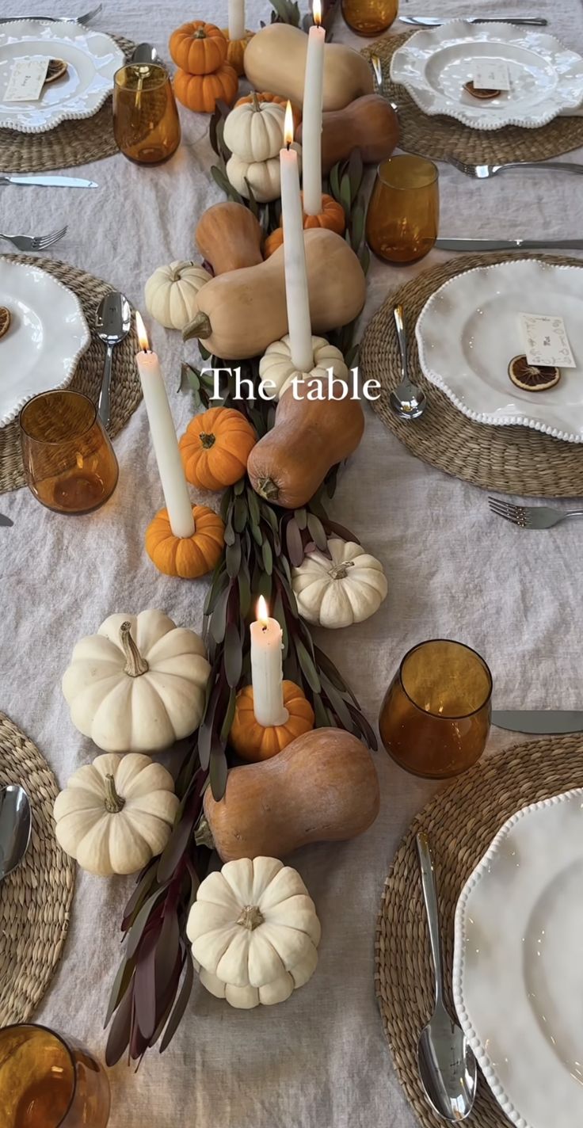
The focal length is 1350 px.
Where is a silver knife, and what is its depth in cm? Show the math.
Pixel: (476, 20)
Endpoints: (399, 20), (547, 20)
Apparent size = 547 - 399 = 148 px
Actual size: about 17.9 cm
Distance from the camera = focal length * actual size / apparent size = 1350 * 17.9 / 148 = 163.3 cm
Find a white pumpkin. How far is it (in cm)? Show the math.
Pixel: (136, 683)
Endpoints: (74, 724), (201, 641)
Apparent size = sqrt((201 - 74)^2 + (724 - 641)^2) = 152 px
Actual size: about 11.0 cm
Distance from the camera = focal length * actual size / apparent size = 1350 * 11.0 / 152 = 97.7 cm
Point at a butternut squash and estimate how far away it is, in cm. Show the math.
Pixel: (264, 305)
Endpoints: (183, 337), (361, 266)
Apparent size = sqrt((361 - 183)^2 + (337 - 266)^2) = 192 px
Actual size: about 17.2 cm
Distance from the camera = focal length * actual size / apparent size = 1350 * 17.2 / 192 = 120.9 cm
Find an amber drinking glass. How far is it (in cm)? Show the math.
Pixel: (438, 710)
Endpoints: (424, 775), (451, 641)
Apparent size = sqrt((451 - 424)^2 + (775 - 641)^2) = 137 px
Actual size: about 9.9 cm
Distance from the camera = focal length * actual size / apparent size = 1350 * 9.9 / 137 = 97.6 cm
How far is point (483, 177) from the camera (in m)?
1.46
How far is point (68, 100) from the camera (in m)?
1.51
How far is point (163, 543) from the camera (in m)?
1.09
